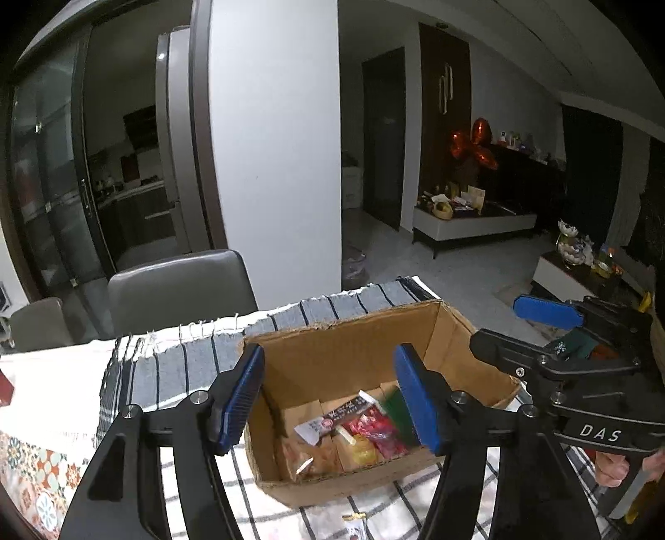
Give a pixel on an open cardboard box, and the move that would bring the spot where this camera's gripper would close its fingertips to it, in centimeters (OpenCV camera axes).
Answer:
(358, 353), offset (3.4, 4.9, 16.1)

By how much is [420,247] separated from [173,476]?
8.325 feet

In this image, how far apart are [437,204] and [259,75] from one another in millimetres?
1763

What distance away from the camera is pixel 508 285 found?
5.985 feet

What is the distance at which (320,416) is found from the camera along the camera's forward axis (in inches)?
11.96

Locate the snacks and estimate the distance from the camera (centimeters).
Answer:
(358, 432), 27.1 centimeters

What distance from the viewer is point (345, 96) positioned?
272.7 cm

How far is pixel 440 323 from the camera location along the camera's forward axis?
0.29m

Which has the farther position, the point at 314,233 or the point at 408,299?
the point at 314,233

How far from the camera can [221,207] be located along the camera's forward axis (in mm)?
1080

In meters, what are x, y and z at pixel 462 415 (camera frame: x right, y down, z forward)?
(0.043, 0.043, 0.067)

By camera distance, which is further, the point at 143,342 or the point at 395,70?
the point at 395,70

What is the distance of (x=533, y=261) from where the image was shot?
2.18 meters

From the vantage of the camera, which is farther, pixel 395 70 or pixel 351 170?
pixel 351 170

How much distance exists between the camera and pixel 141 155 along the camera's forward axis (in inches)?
93.58

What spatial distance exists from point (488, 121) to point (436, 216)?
1468 millimetres

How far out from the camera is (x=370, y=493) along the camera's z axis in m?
0.22

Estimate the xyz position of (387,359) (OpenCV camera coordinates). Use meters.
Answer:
(0.076, 0.100, 0.314)

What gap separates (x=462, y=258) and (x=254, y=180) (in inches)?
79.05
